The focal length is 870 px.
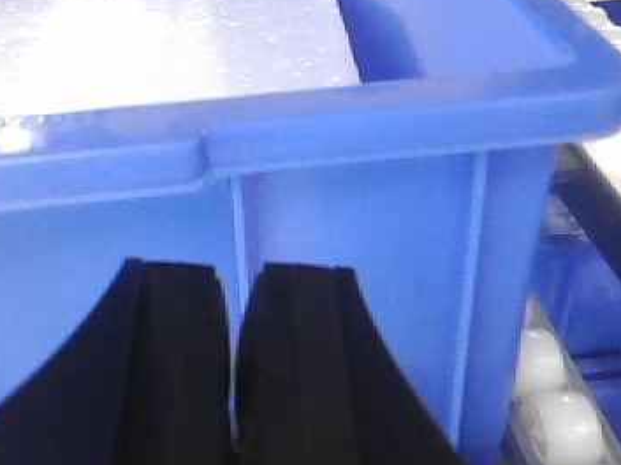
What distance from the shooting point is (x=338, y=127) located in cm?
21.2

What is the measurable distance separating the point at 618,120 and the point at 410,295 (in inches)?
3.09

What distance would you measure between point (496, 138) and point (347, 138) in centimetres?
3.8

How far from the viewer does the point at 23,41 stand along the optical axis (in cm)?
45.7

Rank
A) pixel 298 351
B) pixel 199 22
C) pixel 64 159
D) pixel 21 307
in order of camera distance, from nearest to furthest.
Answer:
1. pixel 298 351
2. pixel 64 159
3. pixel 21 307
4. pixel 199 22

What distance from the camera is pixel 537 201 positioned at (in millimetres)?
259

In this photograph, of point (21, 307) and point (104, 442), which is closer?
point (104, 442)

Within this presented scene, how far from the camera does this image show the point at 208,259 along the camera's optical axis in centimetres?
25.2

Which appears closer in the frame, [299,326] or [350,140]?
[299,326]

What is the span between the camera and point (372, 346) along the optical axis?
10.3 centimetres

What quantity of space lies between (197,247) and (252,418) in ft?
0.49

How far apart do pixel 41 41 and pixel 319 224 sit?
0.915 ft

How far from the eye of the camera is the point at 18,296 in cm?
24.1

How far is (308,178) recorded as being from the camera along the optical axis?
234 millimetres

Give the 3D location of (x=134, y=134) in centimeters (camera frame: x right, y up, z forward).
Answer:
(-4.2, 2.3, 20.4)

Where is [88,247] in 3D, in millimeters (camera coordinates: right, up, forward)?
(-60, -4, 233)

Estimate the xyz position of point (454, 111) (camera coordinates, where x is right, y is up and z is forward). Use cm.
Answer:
(3.6, 3.0, 21.9)

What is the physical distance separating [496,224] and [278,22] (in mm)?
250

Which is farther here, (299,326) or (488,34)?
(488,34)

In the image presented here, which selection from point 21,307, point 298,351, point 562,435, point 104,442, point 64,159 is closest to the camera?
point 104,442

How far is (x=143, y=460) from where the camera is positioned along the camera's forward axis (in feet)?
0.26

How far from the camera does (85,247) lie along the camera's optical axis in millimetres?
233
